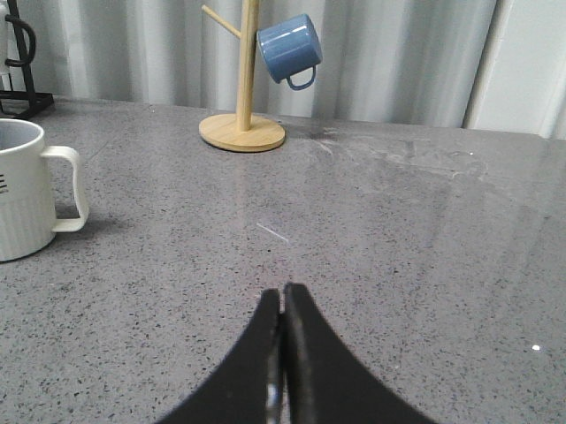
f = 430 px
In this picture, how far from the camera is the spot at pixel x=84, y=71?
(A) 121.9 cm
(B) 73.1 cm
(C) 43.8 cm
(B) 73.1 cm
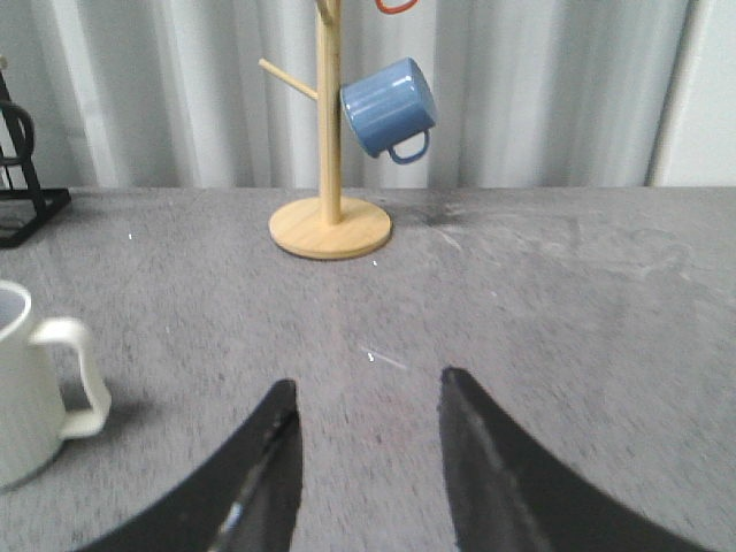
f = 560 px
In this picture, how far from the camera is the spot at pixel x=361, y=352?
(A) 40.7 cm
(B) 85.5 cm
(A) 40.7 cm
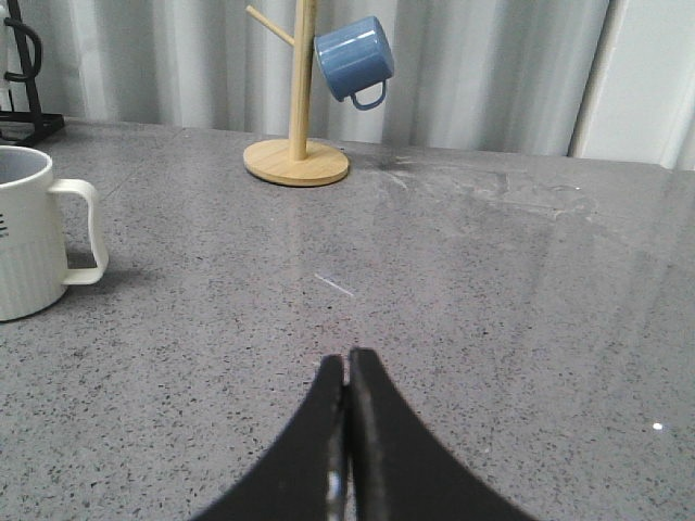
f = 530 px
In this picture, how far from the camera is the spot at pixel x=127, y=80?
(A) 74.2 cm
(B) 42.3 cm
(A) 74.2 cm
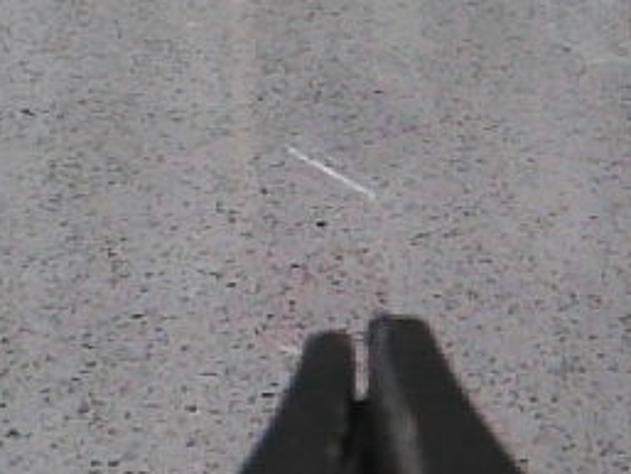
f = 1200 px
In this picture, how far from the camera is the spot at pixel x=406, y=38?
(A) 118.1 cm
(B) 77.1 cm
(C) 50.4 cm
(C) 50.4 cm
